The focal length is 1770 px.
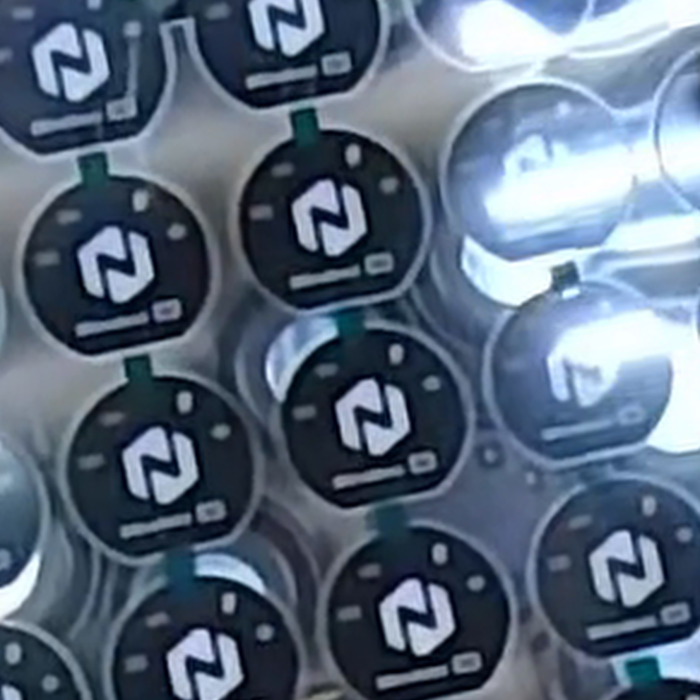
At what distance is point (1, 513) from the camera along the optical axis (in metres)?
0.24

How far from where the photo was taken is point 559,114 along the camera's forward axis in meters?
0.24

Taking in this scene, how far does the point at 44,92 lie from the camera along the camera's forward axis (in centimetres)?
23.1

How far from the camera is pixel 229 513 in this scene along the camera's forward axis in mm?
238

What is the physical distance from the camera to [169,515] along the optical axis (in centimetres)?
23.7

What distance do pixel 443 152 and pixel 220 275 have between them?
0.112 ft

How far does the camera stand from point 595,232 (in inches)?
9.42

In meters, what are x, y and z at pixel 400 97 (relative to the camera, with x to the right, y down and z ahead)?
(0.007, -0.034, 0.235)

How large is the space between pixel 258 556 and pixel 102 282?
42 millimetres

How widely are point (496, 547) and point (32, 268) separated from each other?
0.07 m

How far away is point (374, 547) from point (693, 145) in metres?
0.07

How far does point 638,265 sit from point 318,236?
44mm

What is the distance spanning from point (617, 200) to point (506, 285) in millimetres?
19

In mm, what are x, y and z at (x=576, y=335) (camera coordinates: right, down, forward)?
(31, -2, 239)

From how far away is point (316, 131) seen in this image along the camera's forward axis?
0.23 meters

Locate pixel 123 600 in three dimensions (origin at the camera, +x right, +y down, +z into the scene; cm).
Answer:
(-3.0, 3.3, 23.7)

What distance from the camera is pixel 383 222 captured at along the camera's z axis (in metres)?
0.24

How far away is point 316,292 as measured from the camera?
0.24 metres
